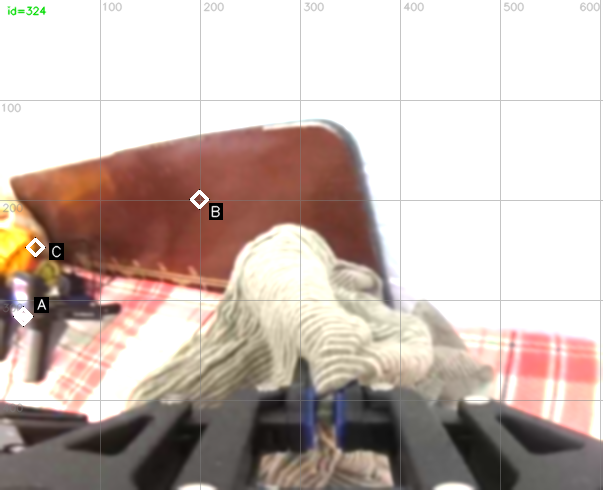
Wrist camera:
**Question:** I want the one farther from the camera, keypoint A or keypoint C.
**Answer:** Keypoint C.

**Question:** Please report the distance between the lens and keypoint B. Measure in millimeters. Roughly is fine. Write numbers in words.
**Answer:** Five hundred forty-three millimetres.

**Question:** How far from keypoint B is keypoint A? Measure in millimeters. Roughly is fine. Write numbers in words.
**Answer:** Three hundred fifty-six millimetres.

